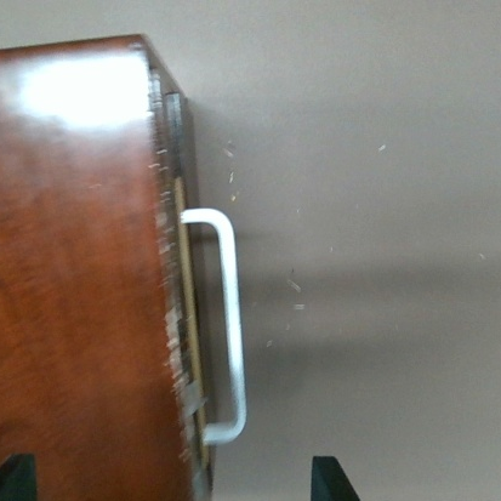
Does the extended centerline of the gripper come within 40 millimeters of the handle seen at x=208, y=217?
no

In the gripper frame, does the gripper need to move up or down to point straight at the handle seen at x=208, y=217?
up

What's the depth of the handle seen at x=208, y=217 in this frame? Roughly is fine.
299 millimeters

